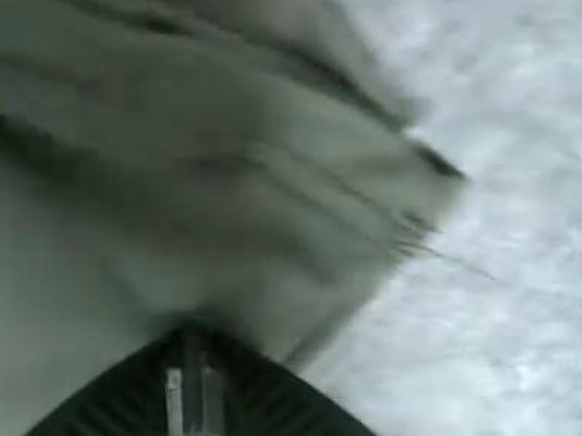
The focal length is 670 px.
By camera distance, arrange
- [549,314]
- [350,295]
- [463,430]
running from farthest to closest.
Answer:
1. [463,430]
2. [549,314]
3. [350,295]

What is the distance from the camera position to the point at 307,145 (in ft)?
0.412

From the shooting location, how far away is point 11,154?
11.9cm

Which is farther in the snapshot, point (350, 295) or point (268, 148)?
point (350, 295)

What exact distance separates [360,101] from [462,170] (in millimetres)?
31

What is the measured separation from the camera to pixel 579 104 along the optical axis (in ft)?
0.455

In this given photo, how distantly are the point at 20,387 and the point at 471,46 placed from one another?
0.385 ft

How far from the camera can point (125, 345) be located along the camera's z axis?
0.470ft

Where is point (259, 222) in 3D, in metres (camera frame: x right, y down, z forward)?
(-0.006, 0.001, 0.133)

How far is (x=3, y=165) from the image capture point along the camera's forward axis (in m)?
0.119

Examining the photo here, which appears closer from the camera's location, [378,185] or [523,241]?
[378,185]

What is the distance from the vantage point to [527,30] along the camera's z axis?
12.9 centimetres

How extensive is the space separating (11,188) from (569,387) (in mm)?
150

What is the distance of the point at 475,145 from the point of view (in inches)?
5.53

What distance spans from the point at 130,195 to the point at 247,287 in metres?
0.031

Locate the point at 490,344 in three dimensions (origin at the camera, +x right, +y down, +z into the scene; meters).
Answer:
(0.050, 0.032, 0.173)

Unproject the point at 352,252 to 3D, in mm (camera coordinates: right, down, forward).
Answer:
(12, 7, 139)

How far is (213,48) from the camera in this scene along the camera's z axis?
114 mm

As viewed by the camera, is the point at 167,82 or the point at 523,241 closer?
the point at 167,82

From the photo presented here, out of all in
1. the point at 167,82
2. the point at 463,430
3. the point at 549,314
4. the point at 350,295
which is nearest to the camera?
the point at 167,82

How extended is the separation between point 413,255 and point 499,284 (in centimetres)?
2.6

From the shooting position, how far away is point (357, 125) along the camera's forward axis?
12.5 centimetres
